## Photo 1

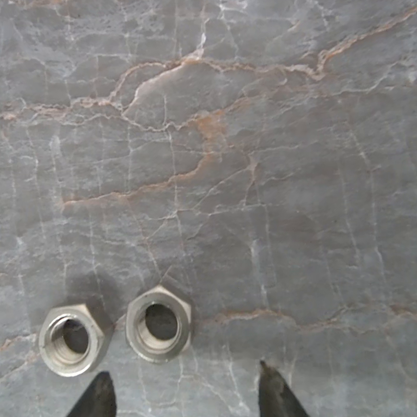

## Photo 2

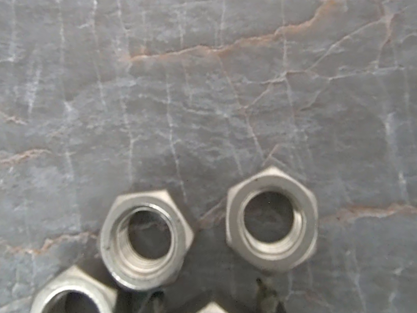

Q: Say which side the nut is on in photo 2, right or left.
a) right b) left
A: a)
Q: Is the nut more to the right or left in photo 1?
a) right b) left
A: b)
